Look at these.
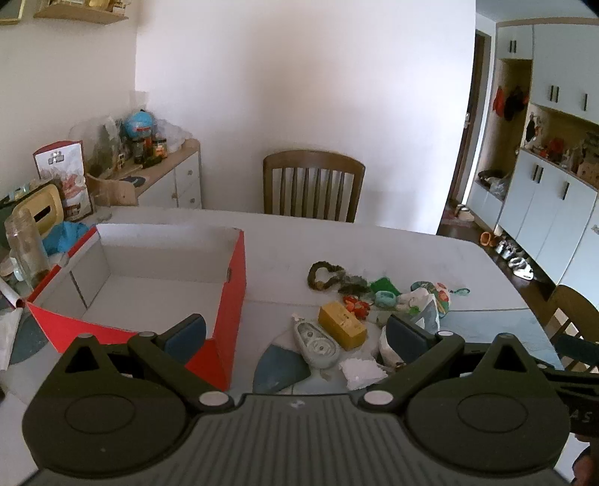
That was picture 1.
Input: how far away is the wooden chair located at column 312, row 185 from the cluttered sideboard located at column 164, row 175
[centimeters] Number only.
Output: 65.4
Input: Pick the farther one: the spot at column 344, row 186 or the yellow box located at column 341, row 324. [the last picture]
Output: spot at column 344, row 186
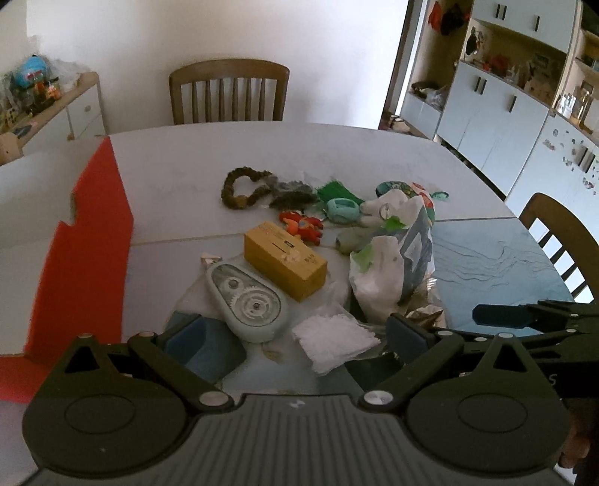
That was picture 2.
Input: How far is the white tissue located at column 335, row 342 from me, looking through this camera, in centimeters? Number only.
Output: 18.6
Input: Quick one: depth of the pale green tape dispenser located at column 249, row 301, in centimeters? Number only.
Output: 21.4
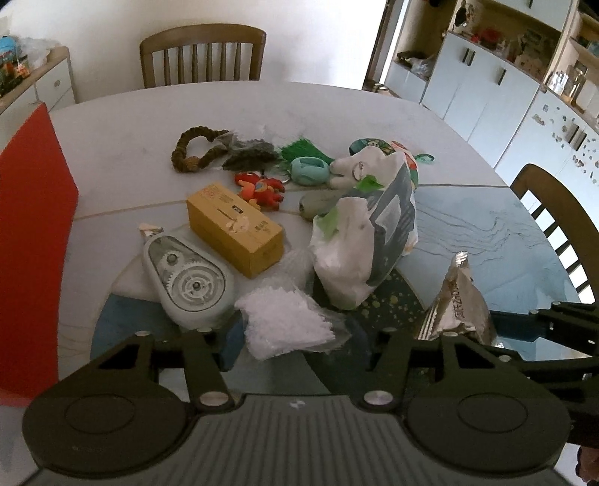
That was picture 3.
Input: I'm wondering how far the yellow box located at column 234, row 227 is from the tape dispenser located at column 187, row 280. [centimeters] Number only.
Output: 4.6
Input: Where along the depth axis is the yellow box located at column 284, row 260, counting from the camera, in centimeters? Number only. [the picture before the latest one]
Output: 22.4
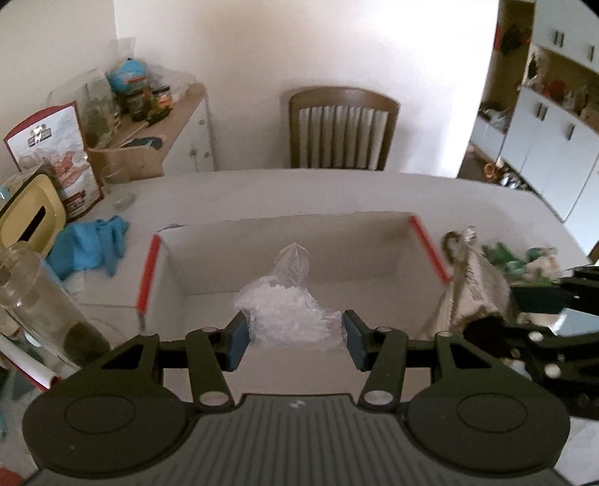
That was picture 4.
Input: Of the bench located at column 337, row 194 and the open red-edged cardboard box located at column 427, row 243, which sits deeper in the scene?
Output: bench
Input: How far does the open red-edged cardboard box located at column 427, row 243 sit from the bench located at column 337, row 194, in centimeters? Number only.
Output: 25.1
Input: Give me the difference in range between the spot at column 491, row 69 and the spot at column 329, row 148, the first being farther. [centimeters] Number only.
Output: 83.3
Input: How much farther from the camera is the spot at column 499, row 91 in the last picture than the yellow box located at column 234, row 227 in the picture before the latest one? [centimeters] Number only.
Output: 191.0
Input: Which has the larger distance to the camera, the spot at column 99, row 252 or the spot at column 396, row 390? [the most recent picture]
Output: spot at column 99, row 252
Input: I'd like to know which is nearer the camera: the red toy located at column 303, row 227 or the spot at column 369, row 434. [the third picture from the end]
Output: spot at column 369, row 434
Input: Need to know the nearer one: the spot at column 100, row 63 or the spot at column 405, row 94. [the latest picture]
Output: spot at column 100, row 63
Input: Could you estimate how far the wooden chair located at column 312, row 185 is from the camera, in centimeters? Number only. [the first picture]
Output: 126.3
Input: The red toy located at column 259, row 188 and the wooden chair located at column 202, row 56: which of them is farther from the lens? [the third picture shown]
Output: wooden chair
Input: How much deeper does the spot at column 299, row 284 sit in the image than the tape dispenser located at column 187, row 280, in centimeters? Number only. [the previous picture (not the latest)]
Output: 2.6
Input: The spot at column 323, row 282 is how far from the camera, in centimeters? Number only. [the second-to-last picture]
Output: 18.5
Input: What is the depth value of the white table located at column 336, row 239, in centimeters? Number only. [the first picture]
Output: 61.7
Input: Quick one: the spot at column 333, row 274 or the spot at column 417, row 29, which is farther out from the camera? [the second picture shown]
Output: spot at column 417, row 29
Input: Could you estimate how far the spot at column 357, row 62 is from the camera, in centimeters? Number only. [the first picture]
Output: 100.2
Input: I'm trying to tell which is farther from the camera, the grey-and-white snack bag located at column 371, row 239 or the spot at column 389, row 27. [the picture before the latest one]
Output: spot at column 389, row 27
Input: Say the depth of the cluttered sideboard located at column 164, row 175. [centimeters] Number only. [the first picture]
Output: 89.4
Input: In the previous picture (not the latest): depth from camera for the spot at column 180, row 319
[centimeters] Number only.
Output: 15.5
